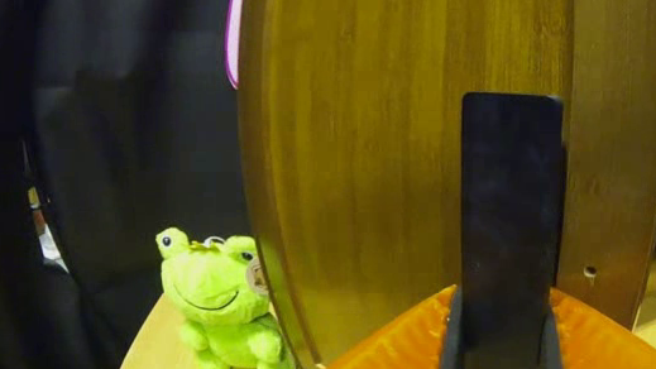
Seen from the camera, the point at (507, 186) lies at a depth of 9.6 cm.
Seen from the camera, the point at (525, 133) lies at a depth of 8.9 cm.
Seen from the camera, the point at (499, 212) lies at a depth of 10.1 cm.
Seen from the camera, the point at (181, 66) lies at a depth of 53.9 cm.
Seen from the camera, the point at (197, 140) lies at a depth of 58.5 cm.
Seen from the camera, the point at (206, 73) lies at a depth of 55.6 cm.
